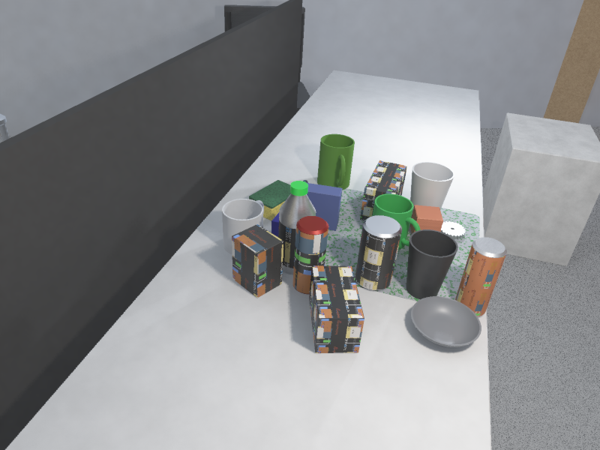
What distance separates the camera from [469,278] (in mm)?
798

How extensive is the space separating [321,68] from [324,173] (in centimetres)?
217.7

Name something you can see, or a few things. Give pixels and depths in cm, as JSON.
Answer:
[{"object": "can", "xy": [309, 250], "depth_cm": 80.2}]

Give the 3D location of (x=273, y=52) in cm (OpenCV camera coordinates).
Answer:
(-9.2, -59.5, 170.3)

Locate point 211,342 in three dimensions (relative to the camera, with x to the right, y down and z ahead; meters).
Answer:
(-0.136, 0.180, 0.756)

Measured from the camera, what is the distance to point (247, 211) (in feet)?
3.185

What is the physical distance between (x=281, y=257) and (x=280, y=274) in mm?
37

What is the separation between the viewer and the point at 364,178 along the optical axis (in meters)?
1.234

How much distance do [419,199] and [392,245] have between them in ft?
0.873

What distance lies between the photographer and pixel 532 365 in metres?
1.735

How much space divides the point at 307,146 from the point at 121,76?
2.051 m

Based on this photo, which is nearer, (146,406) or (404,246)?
(146,406)

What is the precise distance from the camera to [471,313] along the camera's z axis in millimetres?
808

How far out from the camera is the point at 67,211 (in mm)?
843

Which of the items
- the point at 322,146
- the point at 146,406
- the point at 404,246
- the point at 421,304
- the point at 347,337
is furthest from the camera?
the point at 322,146

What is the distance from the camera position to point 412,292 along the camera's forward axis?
0.865 meters

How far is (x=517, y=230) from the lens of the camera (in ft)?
7.252

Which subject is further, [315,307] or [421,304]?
[421,304]
